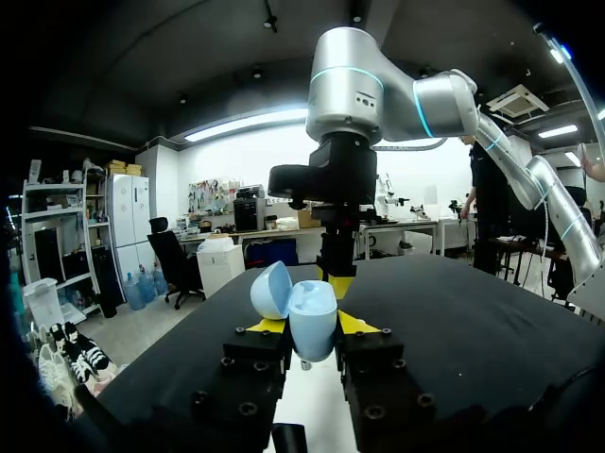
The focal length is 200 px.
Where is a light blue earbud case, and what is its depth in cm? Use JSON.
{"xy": [312, 310], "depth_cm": 9.7}
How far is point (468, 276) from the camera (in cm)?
38.5
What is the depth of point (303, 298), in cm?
10.7
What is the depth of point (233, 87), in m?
2.325
